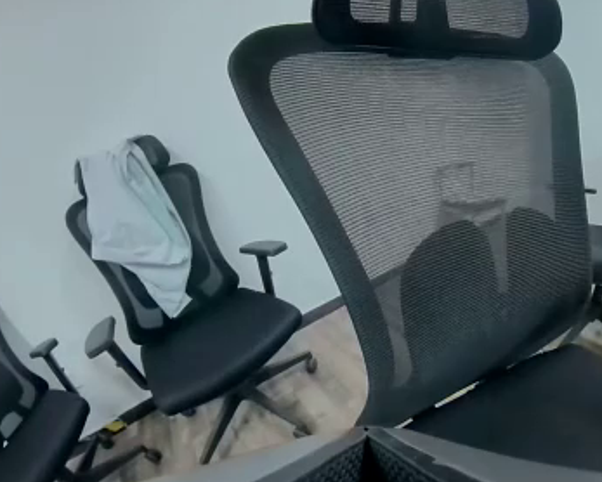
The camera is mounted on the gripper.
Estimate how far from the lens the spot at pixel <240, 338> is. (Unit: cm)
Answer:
77.4 cm or so.
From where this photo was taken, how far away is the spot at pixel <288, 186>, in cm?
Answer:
It's roughly 26.6 cm from the lens.
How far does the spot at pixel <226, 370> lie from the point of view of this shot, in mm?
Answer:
665 mm, roughly.
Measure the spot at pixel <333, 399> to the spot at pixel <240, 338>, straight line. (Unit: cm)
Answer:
Around 46.3 cm.
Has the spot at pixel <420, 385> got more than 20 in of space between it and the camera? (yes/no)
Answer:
No.
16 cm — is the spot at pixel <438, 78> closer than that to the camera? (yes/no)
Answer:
No.
